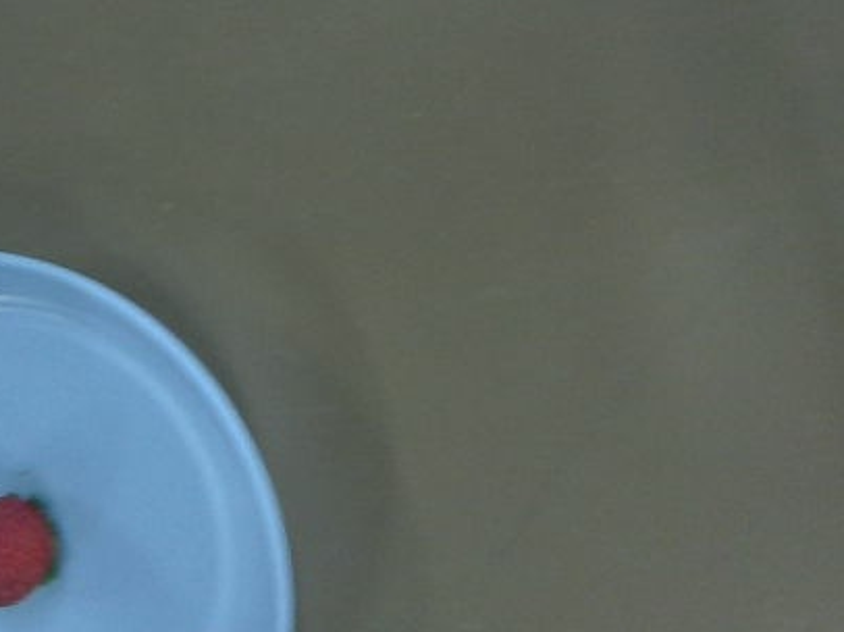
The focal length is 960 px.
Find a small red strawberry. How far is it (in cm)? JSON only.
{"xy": [5, 545], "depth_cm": 29.2}
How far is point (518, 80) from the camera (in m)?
0.27
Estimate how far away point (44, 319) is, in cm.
30.3
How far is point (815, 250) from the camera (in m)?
0.25
